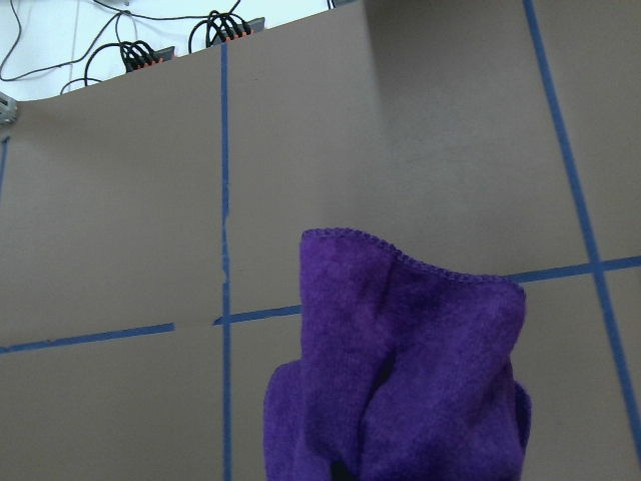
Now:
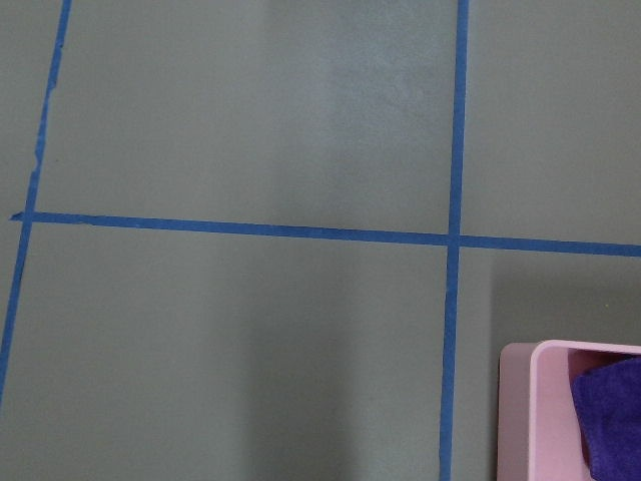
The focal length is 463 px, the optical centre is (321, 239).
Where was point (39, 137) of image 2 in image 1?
[224, 255]
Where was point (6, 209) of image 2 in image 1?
[208, 317]
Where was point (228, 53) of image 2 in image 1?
[358, 158]
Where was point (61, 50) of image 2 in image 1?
[227, 186]
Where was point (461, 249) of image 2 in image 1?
[605, 273]
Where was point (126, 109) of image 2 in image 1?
[287, 219]
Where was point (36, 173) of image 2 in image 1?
[226, 284]
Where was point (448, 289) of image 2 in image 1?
[605, 310]
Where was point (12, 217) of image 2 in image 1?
[214, 323]
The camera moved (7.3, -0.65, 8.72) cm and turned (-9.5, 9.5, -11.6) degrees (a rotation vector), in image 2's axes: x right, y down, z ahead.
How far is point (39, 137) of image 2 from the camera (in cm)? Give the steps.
Match in image 1: (224, 255)
Lens distortion: small
With the camera's turn undone = (224, 255) rotated by (9.5, -9.5, 11.6) degrees = (146, 148)
Disparity in x = 146 - 39 = 107 px
Pixels from centre = 146 - 321 = -175 px
Depth = (focal length * move right - pixels from centre * move ahead) / disparity = (463 * 7.3 - (-175) * 8.72) / 107 = (3379.9 - (-1526)) / 107 = 4905.9 / 107 = 45.8 cm
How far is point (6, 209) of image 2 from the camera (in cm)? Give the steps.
Match in image 1: (208, 317)
Lens distortion: small
With the camera's turn undone = (208, 317) rotated by (9.5, -9.5, 11.6) degrees = (118, 209)
Disparity in x = 118 - 6 = 112 px
Pixels from centre = 118 - 321 = -203 px
Depth = (focal length * move right - pixels from centre * move ahead) / disparity = (463 * 7.3 - (-203) * 8.72) / 112 = (3379.9 - (-1770.16)) / 112 = 5150.06 / 112 = 46.0 cm
